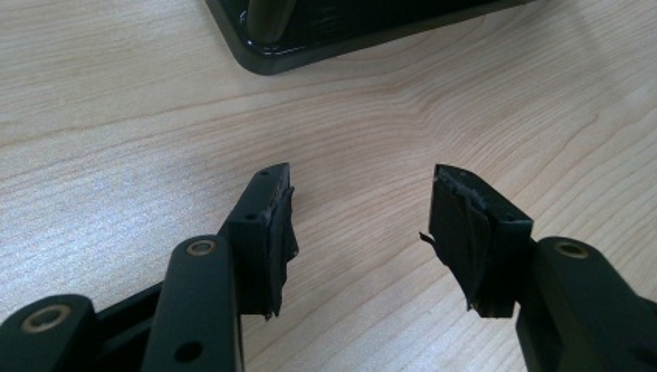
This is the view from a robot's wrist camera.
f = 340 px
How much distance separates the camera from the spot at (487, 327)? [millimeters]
147
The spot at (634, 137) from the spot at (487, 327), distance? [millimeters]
190
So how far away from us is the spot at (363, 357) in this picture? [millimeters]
125
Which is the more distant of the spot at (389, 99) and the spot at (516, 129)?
spot at (516, 129)
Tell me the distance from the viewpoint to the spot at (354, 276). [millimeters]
132
